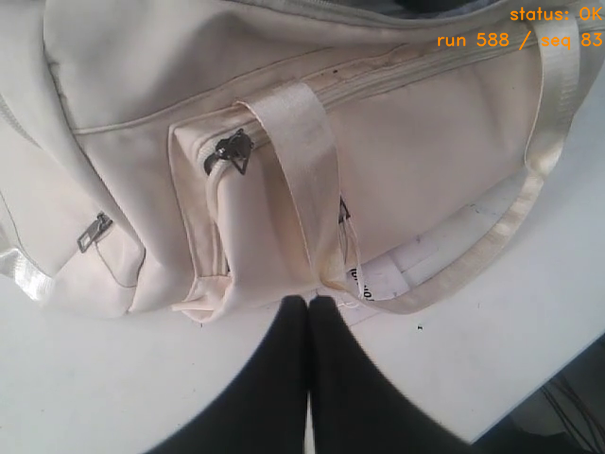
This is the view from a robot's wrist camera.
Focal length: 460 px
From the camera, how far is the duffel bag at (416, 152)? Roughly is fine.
0.31 metres
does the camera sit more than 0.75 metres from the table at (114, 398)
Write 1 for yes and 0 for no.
0
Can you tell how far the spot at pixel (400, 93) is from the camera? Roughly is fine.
0.29 metres
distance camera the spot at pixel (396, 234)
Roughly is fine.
0.34 metres
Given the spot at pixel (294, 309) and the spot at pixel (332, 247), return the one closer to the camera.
The spot at pixel (294, 309)
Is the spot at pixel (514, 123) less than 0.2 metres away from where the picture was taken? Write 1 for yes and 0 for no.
0
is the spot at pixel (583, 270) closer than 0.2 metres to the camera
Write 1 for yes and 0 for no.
0
